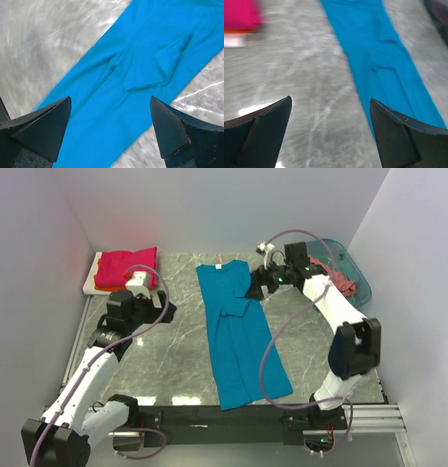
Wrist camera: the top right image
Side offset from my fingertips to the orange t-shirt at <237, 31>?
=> left 22.0 cm
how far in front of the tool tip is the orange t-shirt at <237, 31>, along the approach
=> 20.7 cm
